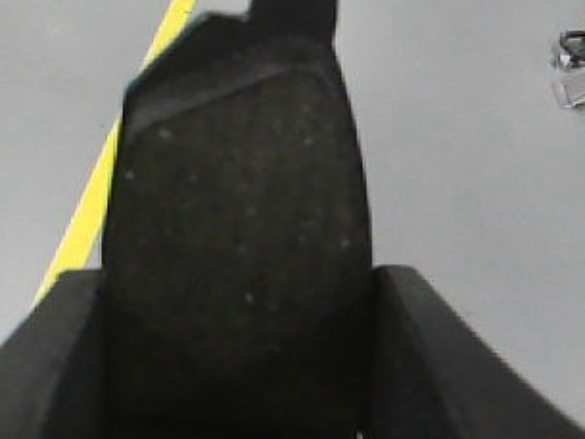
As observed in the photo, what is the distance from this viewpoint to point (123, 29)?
7.358 ft

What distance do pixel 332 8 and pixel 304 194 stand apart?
2.9cm

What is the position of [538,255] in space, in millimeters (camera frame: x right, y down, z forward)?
(440, 62, 1760)

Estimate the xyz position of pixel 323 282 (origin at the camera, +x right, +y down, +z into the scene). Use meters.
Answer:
(0.004, 0.008, 0.119)

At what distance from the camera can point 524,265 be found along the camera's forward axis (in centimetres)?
173.4

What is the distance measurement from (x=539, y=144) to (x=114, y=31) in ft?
3.325

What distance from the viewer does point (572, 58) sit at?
91.09 inches

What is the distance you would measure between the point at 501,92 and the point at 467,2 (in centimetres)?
44.3

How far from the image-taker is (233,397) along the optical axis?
120mm

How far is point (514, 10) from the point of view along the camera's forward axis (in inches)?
98.98

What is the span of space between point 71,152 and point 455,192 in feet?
2.484

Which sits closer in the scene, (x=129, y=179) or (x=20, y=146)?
(x=129, y=179)

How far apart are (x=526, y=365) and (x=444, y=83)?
2.738 ft

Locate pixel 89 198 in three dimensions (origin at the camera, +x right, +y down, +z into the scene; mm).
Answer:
(-376, -38, 1742)

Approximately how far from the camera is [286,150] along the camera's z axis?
11.7 centimetres

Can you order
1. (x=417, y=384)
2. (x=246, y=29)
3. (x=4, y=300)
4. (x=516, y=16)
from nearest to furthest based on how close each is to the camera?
1. (x=417, y=384)
2. (x=246, y=29)
3. (x=4, y=300)
4. (x=516, y=16)

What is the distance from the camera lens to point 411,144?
1991mm

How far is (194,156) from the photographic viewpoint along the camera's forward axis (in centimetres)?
11.6

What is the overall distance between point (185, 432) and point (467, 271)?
162.3 centimetres

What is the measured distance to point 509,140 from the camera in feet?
6.683

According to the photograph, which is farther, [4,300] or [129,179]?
[4,300]

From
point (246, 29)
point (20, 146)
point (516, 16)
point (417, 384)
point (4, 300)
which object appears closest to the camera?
point (417, 384)

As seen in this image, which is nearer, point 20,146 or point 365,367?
point 365,367
